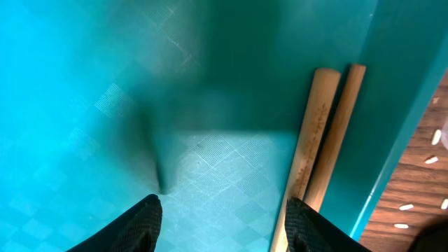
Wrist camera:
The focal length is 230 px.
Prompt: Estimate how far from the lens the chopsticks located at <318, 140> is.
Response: 8.7 centimetres

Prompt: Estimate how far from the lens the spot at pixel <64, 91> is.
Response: 8.4 centimetres

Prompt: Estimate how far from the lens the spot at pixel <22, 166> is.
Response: 10.0 centimetres

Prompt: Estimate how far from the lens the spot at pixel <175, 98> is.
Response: 8.5 centimetres

